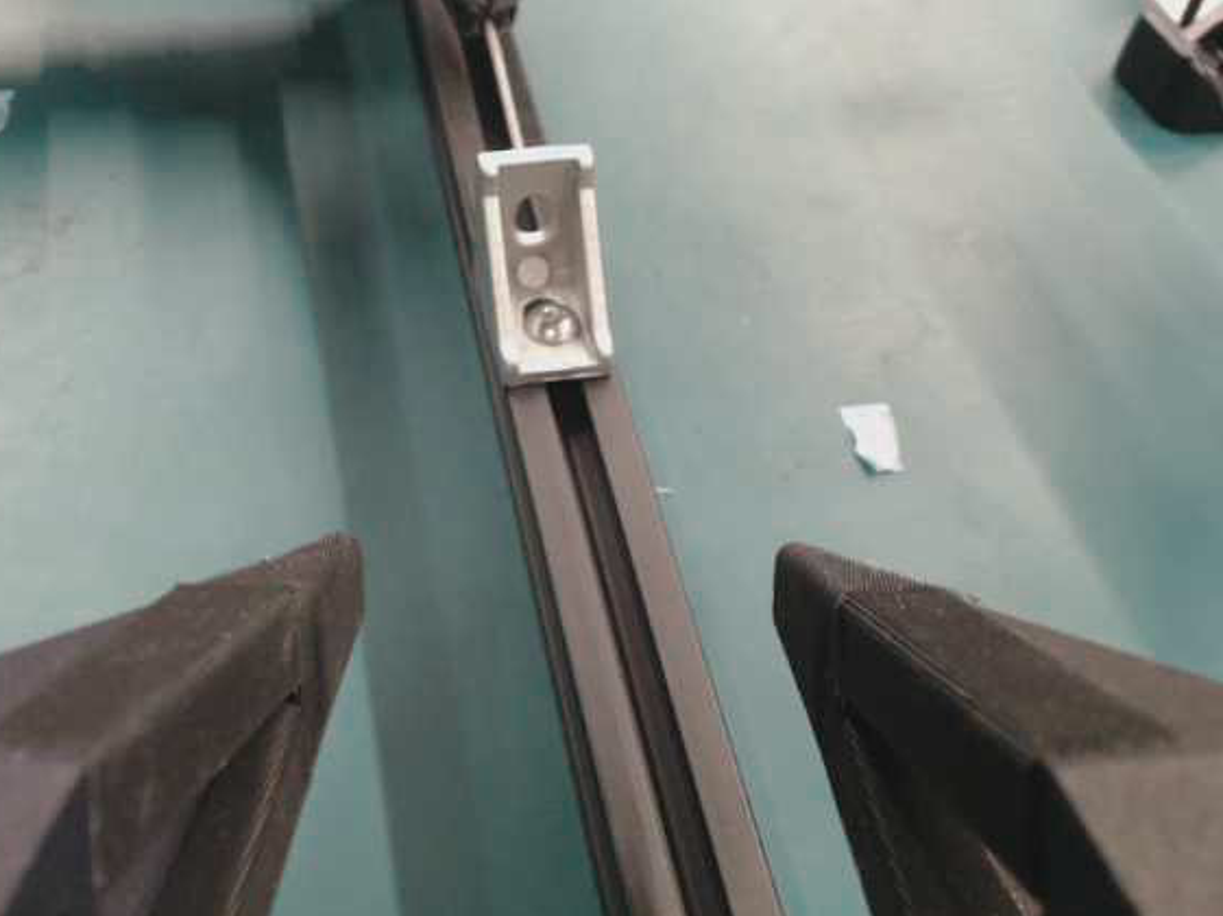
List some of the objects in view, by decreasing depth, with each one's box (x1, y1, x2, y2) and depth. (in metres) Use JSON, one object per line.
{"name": "white paper scrap", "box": [839, 403, 905, 473], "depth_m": 0.279}
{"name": "silver metal bracket", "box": [477, 146, 613, 386], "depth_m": 0.235}

